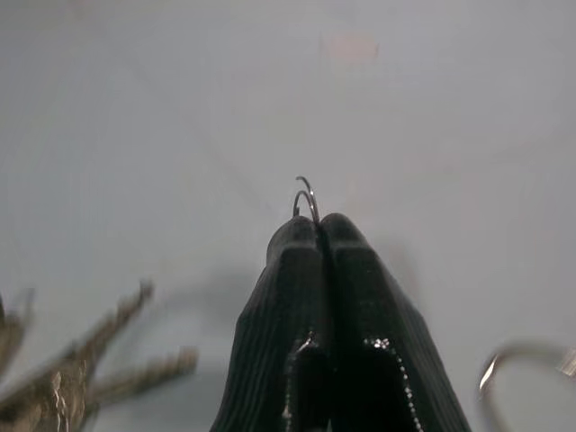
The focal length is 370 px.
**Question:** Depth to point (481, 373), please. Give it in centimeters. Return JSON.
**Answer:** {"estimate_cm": 10.1}

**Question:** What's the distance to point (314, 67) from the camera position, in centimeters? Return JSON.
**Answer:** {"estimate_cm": 24.3}

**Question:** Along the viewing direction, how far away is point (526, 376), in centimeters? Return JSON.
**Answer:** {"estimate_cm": 10.1}

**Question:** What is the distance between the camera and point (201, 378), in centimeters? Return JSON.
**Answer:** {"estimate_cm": 10.0}

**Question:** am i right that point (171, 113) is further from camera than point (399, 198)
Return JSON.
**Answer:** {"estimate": true}

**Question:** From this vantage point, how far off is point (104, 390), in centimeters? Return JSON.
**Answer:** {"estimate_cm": 9.8}

